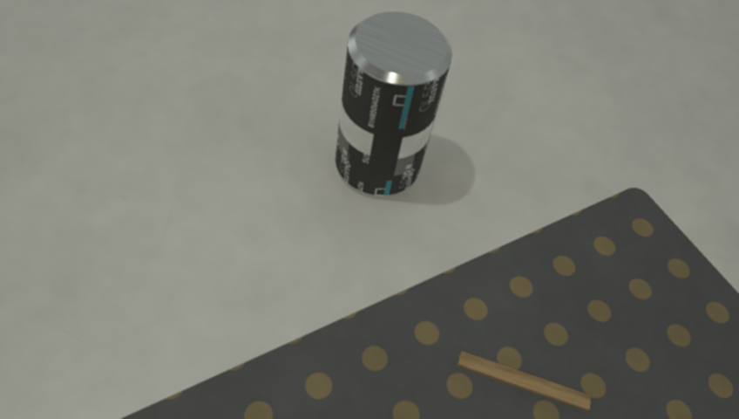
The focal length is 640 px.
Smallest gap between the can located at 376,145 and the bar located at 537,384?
13 centimeters
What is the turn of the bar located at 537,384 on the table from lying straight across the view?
18°
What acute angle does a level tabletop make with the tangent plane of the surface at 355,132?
90°
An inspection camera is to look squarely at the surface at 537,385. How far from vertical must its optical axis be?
1°
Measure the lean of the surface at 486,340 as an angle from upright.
90°
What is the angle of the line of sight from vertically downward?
35°
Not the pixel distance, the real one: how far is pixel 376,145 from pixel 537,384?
19 centimeters
